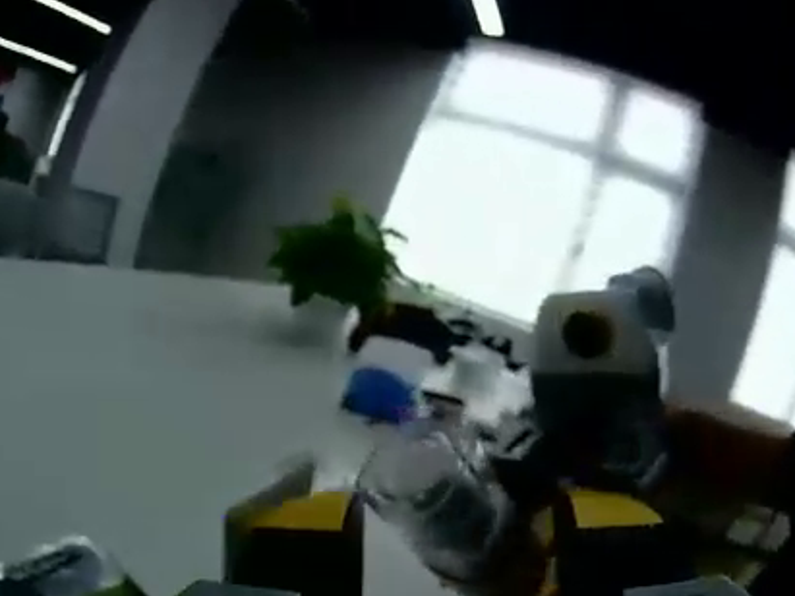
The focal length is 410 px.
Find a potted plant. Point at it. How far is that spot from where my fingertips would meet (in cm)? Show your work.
Where the fingertips would meet: at (438, 477), depth ≈ 12.4 cm
Potted plant: at (335, 262), depth ≈ 96.0 cm
Ahead = object depth - fingertip depth = 96.0 - 12.4 = 83.6 cm
Right of the fingertips ≈ -26.5 cm
Down from the fingertips ≈ -18.6 cm
Distance = √(ahead² + right² + down²) = √(83.6² + (-26.5)² + (-18.6)²) = 89.7 cm
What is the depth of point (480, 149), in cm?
229.5
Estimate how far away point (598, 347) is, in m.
0.205
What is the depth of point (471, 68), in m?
2.290
